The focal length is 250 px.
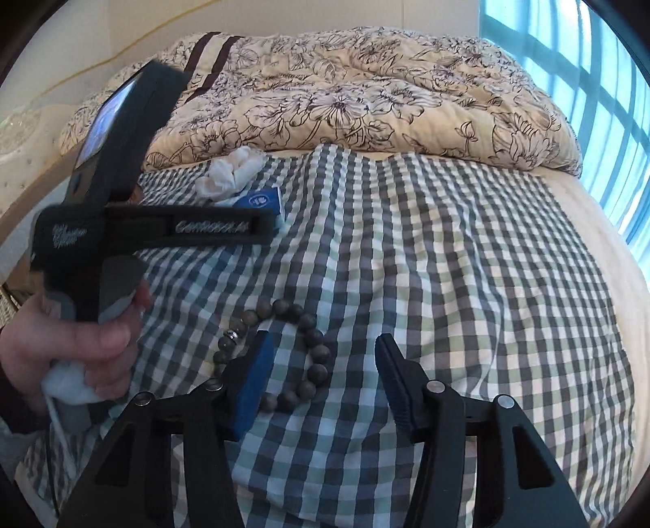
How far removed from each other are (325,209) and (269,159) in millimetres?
165

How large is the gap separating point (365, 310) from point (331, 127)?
26.9 centimetres

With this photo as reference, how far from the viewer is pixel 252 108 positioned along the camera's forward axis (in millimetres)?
331

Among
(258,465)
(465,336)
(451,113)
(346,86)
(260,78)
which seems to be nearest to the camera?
(258,465)

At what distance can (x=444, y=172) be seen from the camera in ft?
0.858

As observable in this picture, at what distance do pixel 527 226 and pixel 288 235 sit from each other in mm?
246

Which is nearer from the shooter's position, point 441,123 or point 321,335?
point 321,335

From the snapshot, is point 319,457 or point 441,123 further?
point 441,123

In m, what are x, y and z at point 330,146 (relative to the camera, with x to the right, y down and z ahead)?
(0.008, -0.161, 0.290)

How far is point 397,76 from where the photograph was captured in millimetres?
356

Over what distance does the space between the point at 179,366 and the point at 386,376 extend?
0.447ft

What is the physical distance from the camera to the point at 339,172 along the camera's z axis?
26.6 centimetres

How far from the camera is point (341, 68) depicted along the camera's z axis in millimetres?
457

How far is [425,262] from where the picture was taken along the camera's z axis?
0.181 metres

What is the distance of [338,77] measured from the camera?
459mm

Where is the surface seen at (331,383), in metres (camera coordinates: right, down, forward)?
(0.004, 0.062, 0.132)

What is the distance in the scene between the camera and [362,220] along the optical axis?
220mm

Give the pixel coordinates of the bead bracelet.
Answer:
(280, 353)
